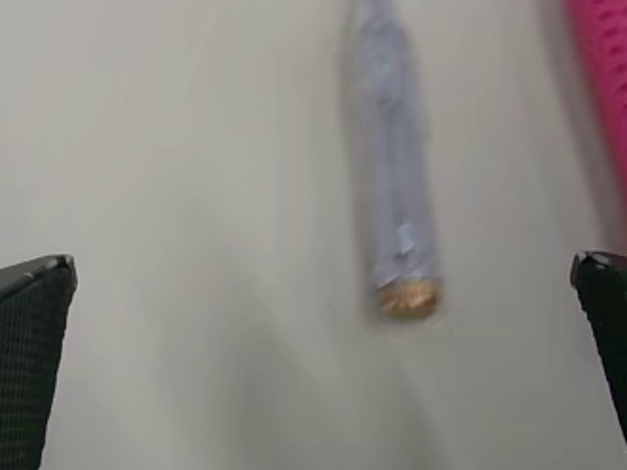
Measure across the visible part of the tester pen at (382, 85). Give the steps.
True size ≈ 1.8 cm
Opposite edges: (343, 90), (418, 81)
Size in pixels = sqrt((418 - 343)^2 + (90 - 81)^2) = 76 px
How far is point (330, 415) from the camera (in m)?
0.141
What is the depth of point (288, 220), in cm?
16.1
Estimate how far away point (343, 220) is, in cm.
16.0
